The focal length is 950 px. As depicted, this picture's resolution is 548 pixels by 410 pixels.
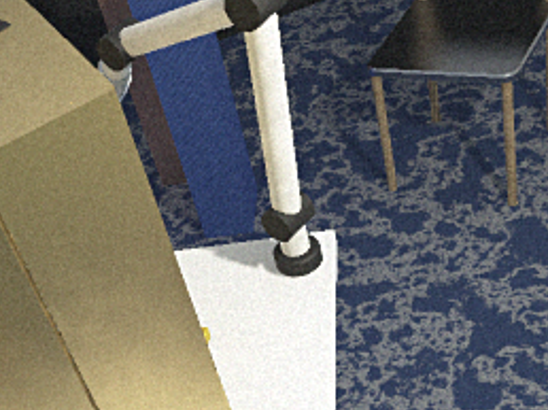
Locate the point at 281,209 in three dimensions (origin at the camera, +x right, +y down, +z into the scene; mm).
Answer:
(11, 8, 1564)

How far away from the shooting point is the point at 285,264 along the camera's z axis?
1.623 metres

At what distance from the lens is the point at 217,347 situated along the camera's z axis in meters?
1.544

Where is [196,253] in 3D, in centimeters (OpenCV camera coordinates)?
(-14.1, 8.9, 174.5)

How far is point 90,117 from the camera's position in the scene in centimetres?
97.5

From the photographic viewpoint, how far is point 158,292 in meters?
1.125

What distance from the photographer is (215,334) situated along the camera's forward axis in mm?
1569

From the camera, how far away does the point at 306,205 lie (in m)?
1.591

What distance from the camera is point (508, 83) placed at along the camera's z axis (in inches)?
109.01

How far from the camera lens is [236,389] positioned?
146.3 centimetres

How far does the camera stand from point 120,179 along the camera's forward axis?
1027mm
